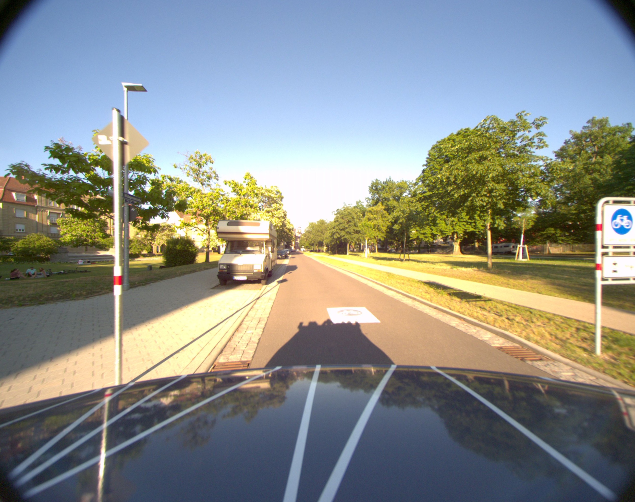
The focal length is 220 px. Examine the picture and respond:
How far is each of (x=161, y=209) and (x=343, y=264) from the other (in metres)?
18.4

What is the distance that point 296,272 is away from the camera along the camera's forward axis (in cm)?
1579

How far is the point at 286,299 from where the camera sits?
7586mm

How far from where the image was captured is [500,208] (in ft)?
32.1

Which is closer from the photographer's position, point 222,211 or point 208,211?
point 208,211

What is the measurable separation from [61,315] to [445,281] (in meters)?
14.1

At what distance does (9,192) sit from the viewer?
194 feet

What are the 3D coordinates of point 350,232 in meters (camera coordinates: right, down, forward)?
(5.23, -3.42, 37.14)

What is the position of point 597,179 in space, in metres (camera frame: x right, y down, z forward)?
(39.25, -10.35, 31.38)

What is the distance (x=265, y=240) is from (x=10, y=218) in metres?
93.7

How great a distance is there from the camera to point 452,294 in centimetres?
852

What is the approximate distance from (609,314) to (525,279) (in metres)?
5.78

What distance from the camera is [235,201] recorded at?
18.7 meters

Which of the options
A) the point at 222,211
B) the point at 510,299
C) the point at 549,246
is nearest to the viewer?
the point at 510,299

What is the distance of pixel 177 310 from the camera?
5961 millimetres

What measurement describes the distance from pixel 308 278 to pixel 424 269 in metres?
9.66

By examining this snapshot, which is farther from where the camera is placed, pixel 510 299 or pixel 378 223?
pixel 378 223

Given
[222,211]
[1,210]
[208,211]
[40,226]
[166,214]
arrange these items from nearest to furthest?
[166,214] < [208,211] < [222,211] < [1,210] < [40,226]

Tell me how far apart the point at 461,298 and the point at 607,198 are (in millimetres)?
30406

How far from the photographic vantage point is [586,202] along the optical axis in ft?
128

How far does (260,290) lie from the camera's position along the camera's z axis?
9.19m

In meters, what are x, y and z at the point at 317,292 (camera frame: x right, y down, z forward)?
(-0.06, 1.65, 9.36)

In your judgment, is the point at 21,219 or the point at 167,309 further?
the point at 21,219
